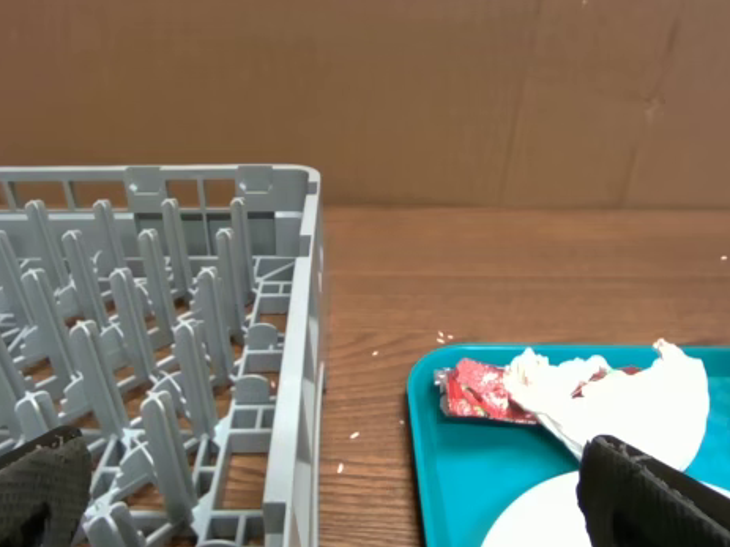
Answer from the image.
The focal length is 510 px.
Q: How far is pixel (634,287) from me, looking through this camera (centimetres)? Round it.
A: 47 centimetres
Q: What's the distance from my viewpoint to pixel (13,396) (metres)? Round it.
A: 0.26 metres
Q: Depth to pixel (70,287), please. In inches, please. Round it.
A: 15 inches
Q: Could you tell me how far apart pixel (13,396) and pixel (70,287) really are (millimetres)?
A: 148 millimetres
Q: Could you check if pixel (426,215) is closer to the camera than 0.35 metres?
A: No
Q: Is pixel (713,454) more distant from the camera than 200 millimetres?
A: Yes
